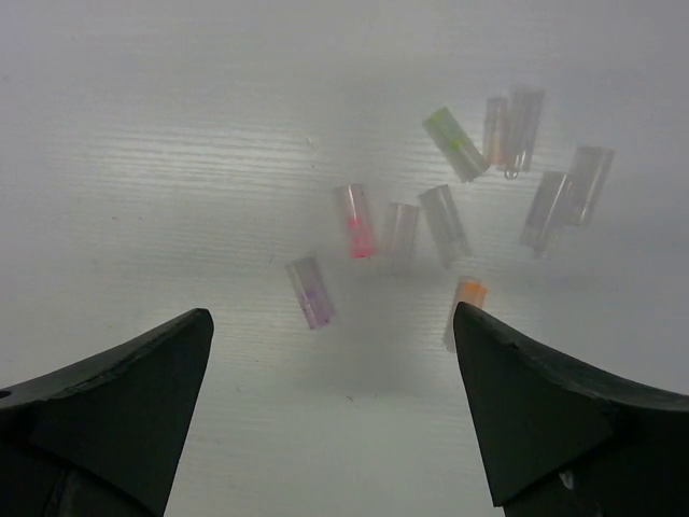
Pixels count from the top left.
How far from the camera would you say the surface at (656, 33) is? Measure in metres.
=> about 0.207 metres
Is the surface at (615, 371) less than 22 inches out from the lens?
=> yes
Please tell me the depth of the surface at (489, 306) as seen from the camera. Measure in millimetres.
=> about 233 millimetres
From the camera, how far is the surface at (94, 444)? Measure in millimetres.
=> about 81 millimetres
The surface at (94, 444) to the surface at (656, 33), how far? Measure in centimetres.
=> about 27.9 centimetres
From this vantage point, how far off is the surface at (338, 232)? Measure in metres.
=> about 0.232 metres
